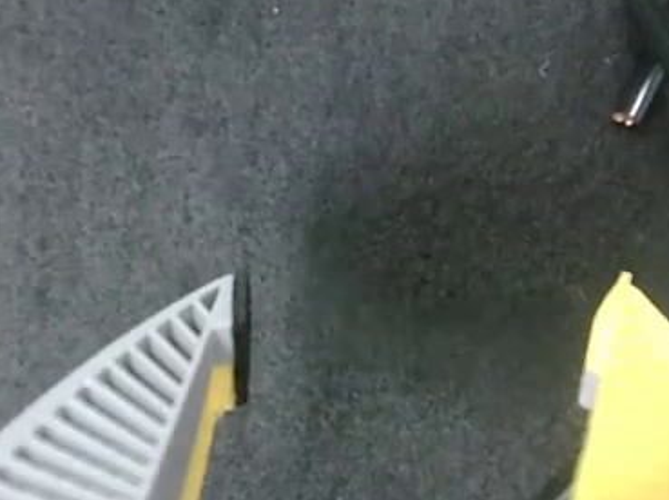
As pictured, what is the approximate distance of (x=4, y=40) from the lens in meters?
0.14

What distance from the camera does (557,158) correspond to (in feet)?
0.46

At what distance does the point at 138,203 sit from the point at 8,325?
33 mm

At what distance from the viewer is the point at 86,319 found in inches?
5.72

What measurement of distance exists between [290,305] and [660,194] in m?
0.06

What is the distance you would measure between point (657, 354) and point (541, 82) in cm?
5.3

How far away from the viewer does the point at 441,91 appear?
13.7cm

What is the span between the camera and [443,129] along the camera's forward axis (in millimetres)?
138

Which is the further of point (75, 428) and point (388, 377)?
point (388, 377)

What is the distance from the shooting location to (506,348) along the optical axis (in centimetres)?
14.6

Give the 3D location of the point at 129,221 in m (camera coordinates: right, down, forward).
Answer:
(-0.036, -0.005, 0.142)

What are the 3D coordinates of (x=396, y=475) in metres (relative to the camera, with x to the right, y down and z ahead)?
(0.011, 0.039, 0.150)

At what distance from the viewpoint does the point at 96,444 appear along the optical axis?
3.61 inches

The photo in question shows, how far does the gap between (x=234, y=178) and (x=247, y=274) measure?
0.055 feet

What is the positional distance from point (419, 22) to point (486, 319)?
0.169ft

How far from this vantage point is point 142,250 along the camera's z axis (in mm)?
143

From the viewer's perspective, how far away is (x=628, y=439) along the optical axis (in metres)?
0.09

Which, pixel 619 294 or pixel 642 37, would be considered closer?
pixel 619 294

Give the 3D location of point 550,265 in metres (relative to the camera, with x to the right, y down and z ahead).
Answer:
(0.036, 0.002, 0.143)

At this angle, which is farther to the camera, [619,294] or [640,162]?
[640,162]

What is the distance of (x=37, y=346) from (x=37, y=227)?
0.02 m
